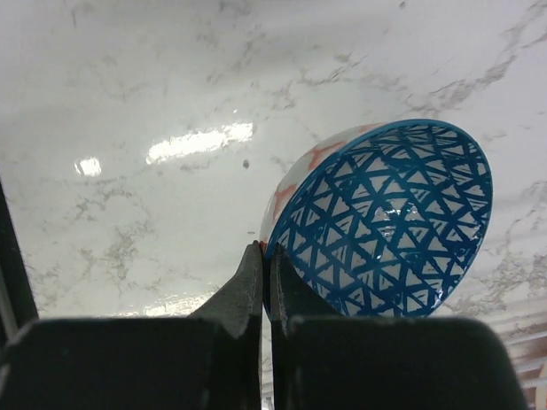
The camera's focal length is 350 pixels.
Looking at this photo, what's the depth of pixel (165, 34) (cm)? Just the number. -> 25.9
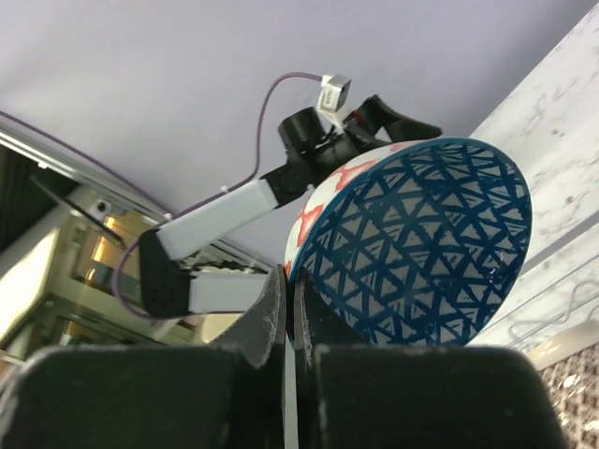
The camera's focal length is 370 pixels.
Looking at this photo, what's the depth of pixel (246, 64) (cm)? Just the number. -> 70.3
